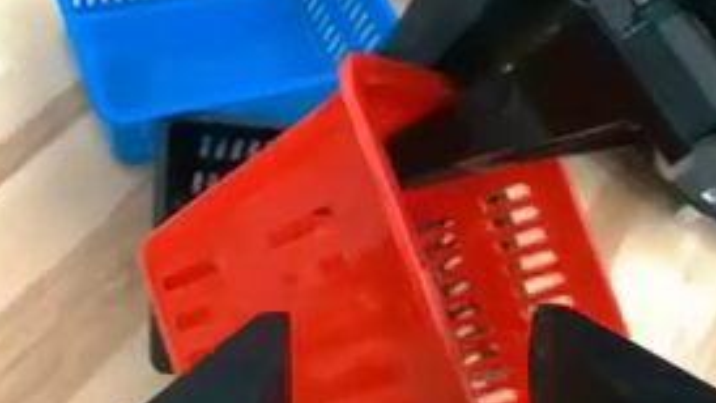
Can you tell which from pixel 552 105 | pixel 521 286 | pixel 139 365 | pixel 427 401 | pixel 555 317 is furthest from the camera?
pixel 139 365

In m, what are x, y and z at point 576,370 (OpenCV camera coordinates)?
(0.022, 0.017, 0.088)

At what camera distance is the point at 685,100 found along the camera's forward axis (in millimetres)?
139

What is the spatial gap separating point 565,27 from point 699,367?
34.2 cm

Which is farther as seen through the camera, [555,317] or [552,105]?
[552,105]

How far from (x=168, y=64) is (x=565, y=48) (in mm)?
308

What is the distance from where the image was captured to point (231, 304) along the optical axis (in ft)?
0.47

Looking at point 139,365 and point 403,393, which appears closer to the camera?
point 403,393

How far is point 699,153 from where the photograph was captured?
141 millimetres

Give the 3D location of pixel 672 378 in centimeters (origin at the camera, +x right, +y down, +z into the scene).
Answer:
(3.1, 1.7, 8.4)

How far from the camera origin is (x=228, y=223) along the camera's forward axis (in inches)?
5.67

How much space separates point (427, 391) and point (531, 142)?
0.180ft

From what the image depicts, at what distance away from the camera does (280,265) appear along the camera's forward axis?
13.9cm

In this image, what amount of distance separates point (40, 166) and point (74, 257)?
0.157ft

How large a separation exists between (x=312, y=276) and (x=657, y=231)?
0.38 m

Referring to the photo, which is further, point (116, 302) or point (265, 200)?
point (116, 302)

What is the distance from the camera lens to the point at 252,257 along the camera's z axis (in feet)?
0.47

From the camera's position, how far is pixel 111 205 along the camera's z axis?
37.8cm

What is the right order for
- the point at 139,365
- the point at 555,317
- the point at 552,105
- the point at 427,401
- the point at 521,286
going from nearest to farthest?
the point at 555,317
the point at 427,401
the point at 552,105
the point at 521,286
the point at 139,365

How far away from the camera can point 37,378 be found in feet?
1.09

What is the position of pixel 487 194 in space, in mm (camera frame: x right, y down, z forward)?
(30, -2, 203)

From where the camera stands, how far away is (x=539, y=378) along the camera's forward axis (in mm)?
100

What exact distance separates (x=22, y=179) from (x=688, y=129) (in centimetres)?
30.8
